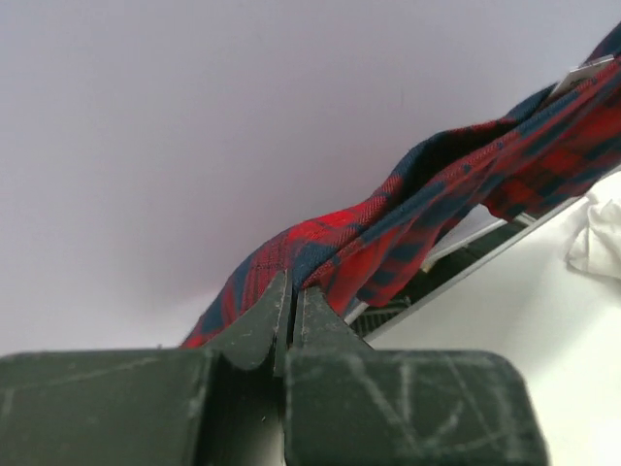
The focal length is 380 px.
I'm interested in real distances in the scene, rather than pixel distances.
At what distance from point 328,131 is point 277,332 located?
365 mm

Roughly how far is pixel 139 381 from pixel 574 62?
722 mm

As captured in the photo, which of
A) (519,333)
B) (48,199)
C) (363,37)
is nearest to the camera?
(48,199)

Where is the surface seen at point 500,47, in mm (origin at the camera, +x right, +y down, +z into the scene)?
(237, -243, 477)

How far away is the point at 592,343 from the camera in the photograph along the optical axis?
51.4cm

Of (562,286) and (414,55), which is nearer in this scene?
(414,55)

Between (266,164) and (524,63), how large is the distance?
0.391m

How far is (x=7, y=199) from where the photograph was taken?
294 mm

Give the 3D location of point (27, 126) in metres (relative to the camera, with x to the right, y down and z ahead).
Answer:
(-0.210, -0.082, 0.276)

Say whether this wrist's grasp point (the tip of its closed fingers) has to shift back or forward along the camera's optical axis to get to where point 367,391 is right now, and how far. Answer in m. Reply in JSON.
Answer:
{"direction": "back", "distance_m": 0.118}

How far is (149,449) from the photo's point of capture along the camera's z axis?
0.029 metres

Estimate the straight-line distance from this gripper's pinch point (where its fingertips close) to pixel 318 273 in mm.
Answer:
22

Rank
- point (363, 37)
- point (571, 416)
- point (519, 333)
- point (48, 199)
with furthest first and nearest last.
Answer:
point (519, 333) → point (571, 416) → point (363, 37) → point (48, 199)

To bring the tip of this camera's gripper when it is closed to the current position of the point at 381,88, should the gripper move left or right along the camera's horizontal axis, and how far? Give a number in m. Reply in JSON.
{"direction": "right", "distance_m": 0.083}

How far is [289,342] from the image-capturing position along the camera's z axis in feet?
0.279

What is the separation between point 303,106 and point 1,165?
26.0 cm

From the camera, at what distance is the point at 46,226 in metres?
0.318

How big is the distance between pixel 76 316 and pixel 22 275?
2.71 inches

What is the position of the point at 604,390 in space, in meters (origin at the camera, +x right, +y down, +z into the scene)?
(0.365, 0.190, 0.470)

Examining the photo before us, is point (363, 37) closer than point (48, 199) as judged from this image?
No

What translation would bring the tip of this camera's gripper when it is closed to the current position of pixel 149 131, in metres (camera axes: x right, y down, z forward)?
(-0.134, -0.108, 0.173)

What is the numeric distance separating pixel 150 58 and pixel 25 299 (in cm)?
24.0

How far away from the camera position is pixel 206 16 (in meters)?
0.298

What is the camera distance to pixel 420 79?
1.467 feet

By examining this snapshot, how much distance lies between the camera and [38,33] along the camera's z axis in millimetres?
252

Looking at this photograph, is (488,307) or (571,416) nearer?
(571,416)

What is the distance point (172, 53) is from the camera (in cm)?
30.0
